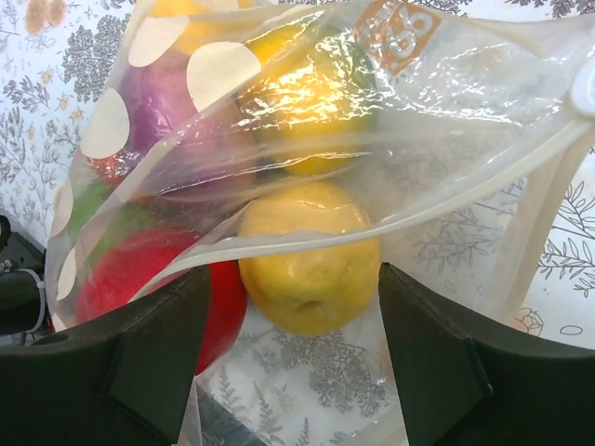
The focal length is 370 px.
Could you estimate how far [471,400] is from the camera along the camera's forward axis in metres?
0.071

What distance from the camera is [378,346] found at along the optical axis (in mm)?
210

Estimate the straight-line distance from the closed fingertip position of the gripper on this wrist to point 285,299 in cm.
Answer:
1.2

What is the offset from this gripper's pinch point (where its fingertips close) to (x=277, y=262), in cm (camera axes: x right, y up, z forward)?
(-0.7, 0.5, 0.1)

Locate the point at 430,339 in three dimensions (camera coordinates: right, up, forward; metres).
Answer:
(0.034, -0.028, 0.092)

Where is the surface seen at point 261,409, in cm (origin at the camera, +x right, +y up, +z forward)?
(-2.5, -12.5, 24.9)

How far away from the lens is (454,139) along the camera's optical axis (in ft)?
0.597

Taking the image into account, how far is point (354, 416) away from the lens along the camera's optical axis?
0.217m

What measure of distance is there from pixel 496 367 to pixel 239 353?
0.725 ft

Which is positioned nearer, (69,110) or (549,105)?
(549,105)

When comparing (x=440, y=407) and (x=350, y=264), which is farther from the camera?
(x=350, y=264)

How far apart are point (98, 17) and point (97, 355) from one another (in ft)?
1.260

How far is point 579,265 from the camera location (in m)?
0.164

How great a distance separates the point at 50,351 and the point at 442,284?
0.583 ft

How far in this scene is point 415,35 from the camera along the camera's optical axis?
18.5 cm

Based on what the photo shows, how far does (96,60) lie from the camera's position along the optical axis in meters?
0.342

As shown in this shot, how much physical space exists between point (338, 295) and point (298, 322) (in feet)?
0.078

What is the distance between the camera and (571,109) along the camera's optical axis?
0.159 metres

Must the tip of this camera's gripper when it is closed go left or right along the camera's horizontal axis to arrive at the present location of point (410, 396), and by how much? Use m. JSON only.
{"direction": "right", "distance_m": 0.035}

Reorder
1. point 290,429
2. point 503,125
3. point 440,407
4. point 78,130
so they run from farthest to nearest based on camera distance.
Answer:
point 78,130, point 290,429, point 503,125, point 440,407

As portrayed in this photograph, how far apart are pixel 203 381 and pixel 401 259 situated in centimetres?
17.8

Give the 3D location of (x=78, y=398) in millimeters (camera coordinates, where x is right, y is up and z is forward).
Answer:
(-37, -29, 61)

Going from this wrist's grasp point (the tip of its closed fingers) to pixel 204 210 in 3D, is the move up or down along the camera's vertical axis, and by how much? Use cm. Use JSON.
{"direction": "up", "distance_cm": 2.7}

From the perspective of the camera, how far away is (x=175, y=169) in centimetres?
15.6

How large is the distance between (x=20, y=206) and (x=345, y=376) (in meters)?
0.410

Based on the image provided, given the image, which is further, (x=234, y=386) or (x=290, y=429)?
(x=234, y=386)

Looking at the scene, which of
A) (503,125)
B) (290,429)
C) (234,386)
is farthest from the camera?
(234,386)
